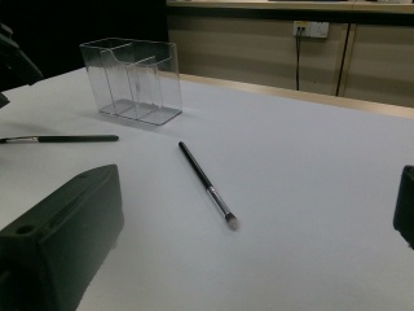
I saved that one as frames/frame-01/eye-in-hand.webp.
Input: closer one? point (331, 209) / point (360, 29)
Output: point (331, 209)
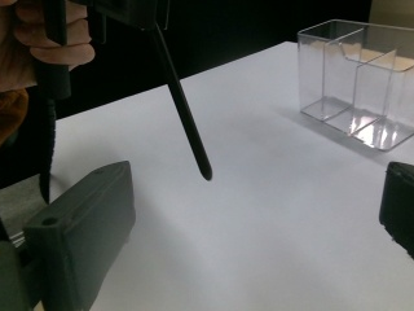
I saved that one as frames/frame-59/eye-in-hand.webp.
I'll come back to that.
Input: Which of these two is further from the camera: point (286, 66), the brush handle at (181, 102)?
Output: point (286, 66)
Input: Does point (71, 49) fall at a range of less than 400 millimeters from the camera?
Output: yes
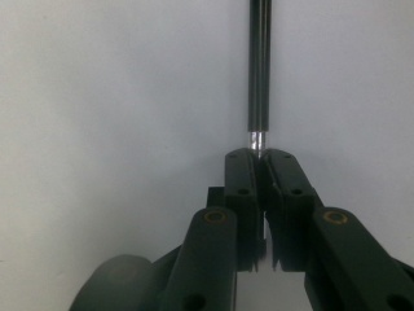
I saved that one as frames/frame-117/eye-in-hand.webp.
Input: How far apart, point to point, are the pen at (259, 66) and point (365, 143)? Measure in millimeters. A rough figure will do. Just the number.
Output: 49
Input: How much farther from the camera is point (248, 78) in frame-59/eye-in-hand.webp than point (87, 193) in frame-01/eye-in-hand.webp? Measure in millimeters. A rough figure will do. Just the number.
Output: 411
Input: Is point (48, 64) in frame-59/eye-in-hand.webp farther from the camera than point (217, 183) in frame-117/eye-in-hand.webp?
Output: yes
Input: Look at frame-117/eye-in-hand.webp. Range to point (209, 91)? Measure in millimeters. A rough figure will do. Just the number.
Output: 104
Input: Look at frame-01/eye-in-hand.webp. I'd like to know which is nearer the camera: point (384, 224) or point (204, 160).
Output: point (384, 224)
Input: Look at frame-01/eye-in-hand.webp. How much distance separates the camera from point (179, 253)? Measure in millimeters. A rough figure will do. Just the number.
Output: 213
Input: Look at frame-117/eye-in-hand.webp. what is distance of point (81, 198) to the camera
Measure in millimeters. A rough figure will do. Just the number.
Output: 118
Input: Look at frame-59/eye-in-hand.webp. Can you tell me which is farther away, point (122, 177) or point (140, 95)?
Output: point (140, 95)
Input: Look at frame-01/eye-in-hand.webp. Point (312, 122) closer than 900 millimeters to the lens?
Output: yes
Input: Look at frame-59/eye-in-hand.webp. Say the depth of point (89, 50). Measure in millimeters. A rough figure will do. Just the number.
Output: 225
